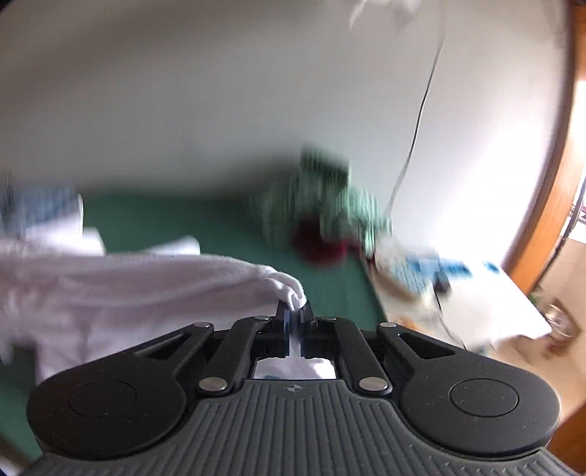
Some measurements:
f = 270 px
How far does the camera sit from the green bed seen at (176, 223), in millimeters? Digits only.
628

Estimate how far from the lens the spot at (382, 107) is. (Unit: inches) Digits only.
27.8

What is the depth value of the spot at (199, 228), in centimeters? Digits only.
62.5

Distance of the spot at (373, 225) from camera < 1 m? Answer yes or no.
yes

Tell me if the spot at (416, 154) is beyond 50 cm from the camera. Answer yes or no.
yes

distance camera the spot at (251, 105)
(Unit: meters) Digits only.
0.687

